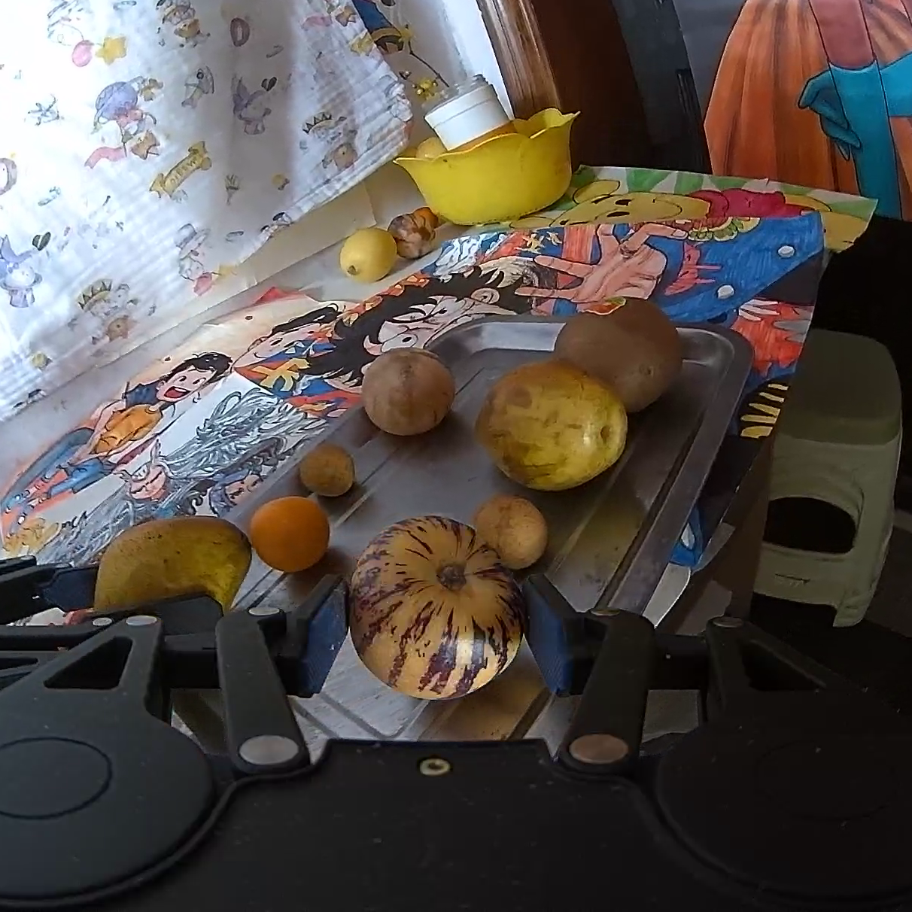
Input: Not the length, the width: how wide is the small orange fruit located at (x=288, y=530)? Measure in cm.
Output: Approx. 3.5cm.
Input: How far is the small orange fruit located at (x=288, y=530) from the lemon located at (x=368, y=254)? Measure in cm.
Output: Approx. 37.1cm.
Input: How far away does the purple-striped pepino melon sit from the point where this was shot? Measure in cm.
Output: Approx. 12.5cm.
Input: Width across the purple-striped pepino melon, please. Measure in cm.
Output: Approx. 4.2cm.
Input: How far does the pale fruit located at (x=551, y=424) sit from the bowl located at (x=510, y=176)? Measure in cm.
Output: Approx. 42.2cm.
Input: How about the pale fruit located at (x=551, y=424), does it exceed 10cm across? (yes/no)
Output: No.
